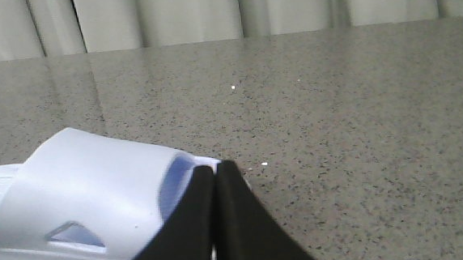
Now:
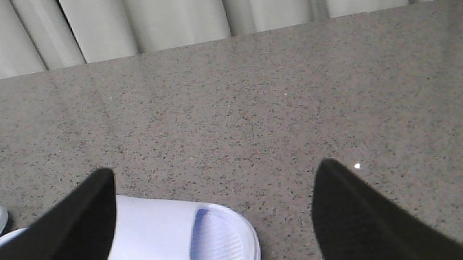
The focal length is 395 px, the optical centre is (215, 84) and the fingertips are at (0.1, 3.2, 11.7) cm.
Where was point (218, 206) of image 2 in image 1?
[206, 158]
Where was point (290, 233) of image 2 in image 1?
[293, 201]
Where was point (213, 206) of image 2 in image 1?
[199, 158]
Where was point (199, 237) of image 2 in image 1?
[175, 182]
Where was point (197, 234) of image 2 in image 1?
[172, 177]
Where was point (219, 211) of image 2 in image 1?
[205, 161]
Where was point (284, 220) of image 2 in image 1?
[287, 188]
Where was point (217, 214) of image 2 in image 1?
[202, 163]
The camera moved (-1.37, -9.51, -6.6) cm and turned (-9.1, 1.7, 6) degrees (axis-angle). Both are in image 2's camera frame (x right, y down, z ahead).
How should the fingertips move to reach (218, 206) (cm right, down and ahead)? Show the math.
In image 1: (206, 158)
Lens distortion: small
Corrected for the turn = (206, 158) rotated by (9.1, -1.7, -6) degrees = (199, 96)
Parallax in y = 96 − 206 = -110 px
Pixels from centre = 96 − 84 = 12 px
Depth = (focal length × move down − pixels from centre × move ahead) / parallax = (395 × (-9.51) − 12 × (-6.6)) / (-110) = (-3756.45 − (-79.2)) / (-110) = -3677.25 / (-110) = 33.4 cm
Right of the camera ≈ 0.3 cm
Down from the camera ≈ 10.2 cm
From the fingertips = (right, down, depth) − fingertips = (0.3, 10.2, 33.4) − (0.1, 3.2, 11.7) = (0.2, 7.0, 21.7) cm
Between the fingers? no
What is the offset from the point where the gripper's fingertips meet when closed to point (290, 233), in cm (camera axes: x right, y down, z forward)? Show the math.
In image 1: (293, 201)
Lens distortion: small
Corrected for the turn = (293, 201) rotated by (9.1, -1.7, -6) degrees = (287, 127)
Parallax in y = 127 − 233 = -106 px
Pixels from centre = 127 − 84 = 43 px
Depth = (focal length × move down − pixels from centre × move ahead) / parallax = (395 × (-9.51) − 43 × (-6.6)) / (-106) = (-3756.45 − (-283.8)) / (-106) = -3472.65 / (-106) = 32.8 cm
Right of the camera ≈ 6.1 cm
Down from the camera ≈ 12.2 cm
From the fingertips = (right, down, depth) − fingertips = (6.1, 12.2, 32.8) − (0.1, 3.2, 11.7) = (6.0, 9.0, 21.1) cm
Between the fingers? no
